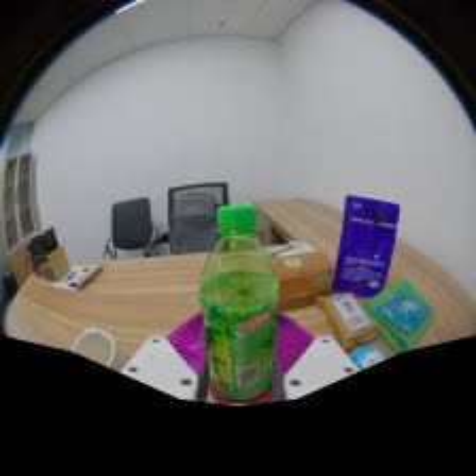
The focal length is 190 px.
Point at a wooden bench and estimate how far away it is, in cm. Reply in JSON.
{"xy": [128, 287], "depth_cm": 37.7}
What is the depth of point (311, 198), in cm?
133.8
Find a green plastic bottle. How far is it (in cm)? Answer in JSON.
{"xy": [239, 298], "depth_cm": 9.3}
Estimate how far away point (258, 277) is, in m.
0.097
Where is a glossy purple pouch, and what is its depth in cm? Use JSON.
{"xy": [366, 243], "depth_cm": 29.1}
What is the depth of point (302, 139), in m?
1.271
